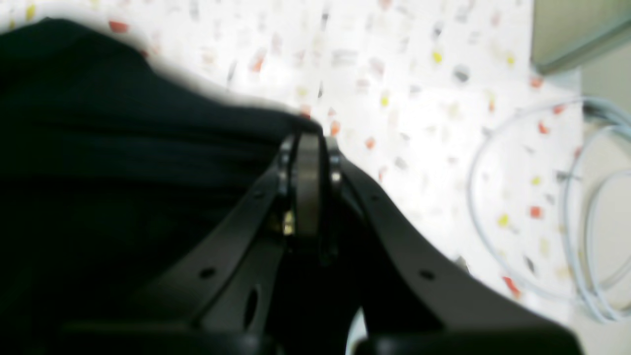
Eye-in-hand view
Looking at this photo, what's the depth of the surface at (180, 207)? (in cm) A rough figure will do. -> 17 centimeters
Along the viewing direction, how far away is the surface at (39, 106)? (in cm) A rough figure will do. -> 16 centimeters
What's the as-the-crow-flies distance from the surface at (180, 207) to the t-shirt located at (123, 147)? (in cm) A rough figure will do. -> 5 centimeters
